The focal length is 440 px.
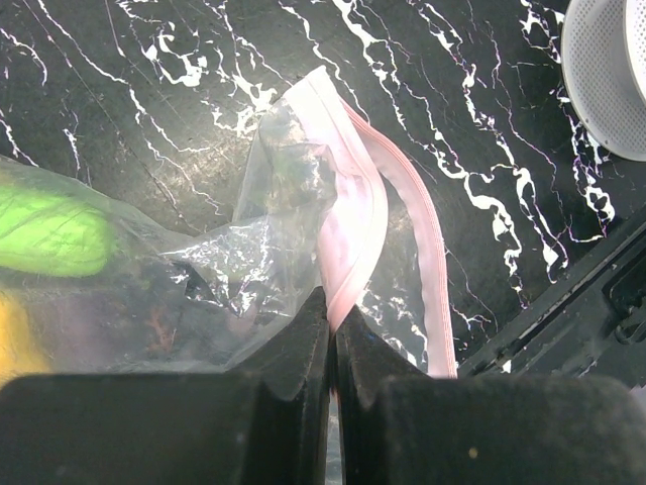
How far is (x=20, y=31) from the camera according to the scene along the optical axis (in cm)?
28.7

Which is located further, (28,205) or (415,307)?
(415,307)

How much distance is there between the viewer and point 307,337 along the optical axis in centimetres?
9.9

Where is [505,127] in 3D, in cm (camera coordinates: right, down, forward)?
(16.1, -10.1, 38.0)

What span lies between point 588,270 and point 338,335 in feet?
1.30

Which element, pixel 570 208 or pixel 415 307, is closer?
pixel 415 307

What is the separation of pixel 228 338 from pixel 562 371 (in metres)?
0.32

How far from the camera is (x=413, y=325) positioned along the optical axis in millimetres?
364

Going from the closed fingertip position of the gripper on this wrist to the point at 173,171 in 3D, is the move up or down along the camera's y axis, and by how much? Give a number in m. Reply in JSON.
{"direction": "up", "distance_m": 0.070}

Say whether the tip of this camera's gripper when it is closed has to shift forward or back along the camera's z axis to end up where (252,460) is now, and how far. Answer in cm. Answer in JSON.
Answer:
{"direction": "back", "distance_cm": 11.2}

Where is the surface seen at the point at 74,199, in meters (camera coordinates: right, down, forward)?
(-0.155, -0.027, 0.277)

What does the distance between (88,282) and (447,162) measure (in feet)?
0.93

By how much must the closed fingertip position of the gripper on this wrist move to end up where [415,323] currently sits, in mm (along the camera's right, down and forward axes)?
(75, 49, 215)

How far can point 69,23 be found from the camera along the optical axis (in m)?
0.29

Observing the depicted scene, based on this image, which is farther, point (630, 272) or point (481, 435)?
point (630, 272)

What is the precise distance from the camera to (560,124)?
39.4 centimetres

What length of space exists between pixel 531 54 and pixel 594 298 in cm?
23.8

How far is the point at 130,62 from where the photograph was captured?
30.4cm

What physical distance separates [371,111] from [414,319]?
174mm

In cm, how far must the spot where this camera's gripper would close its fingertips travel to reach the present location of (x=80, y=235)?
17.8

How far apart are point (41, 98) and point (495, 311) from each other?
15.15 inches

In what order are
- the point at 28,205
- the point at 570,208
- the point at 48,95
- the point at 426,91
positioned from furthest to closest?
the point at 570,208 → the point at 426,91 → the point at 48,95 → the point at 28,205

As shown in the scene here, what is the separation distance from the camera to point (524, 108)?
1.259 feet

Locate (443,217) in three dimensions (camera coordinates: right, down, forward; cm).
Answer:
(10.3, -2.1, 36.9)

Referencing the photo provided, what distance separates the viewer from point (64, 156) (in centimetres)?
29.6

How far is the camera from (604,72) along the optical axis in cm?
37.9

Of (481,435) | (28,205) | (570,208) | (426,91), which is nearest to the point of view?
(481,435)
